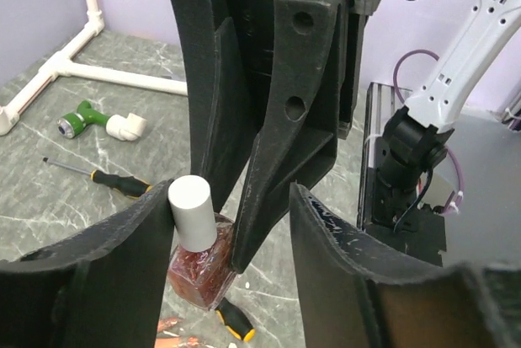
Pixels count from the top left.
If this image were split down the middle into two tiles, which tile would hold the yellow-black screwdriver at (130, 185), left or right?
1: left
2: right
1
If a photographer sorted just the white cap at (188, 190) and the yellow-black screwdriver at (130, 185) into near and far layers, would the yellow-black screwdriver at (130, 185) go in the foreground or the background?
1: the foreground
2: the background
2
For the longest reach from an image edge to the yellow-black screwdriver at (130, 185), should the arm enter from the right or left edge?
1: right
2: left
1
